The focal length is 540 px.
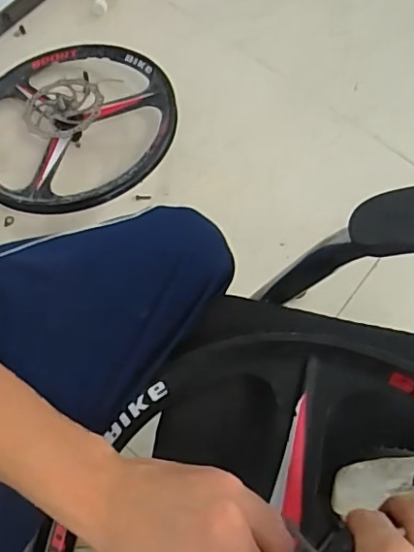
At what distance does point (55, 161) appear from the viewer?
3.203 ft

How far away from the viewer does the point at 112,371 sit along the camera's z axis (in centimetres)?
46.5

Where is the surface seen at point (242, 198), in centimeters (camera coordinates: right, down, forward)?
(7.3, -16.5, 116.3)

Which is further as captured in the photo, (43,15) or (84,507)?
(43,15)

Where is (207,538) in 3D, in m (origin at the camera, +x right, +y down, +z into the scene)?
(0.000, 0.140, 0.287)

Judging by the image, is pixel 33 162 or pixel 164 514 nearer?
pixel 164 514

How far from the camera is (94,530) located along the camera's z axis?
0.970 ft

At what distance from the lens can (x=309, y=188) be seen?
3.693 feet

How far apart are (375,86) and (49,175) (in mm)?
711

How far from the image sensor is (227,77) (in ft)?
3.87

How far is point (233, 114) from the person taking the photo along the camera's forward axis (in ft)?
3.72

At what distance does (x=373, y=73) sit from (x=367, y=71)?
0.043 feet

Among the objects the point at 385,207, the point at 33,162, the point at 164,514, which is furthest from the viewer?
the point at 33,162

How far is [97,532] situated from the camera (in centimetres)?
29.6

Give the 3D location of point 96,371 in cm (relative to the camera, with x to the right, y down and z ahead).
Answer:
(-9.7, 8.2, 46.2)

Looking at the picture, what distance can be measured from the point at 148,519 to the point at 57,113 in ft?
2.79

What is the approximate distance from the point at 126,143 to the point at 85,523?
0.96 metres

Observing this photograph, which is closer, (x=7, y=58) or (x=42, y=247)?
(x=42, y=247)

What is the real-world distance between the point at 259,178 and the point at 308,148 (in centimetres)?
11.4

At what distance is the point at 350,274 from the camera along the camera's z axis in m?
1.06

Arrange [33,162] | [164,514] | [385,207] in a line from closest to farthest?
[164,514], [385,207], [33,162]

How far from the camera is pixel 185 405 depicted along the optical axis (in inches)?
18.74

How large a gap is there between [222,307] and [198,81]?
0.78 metres
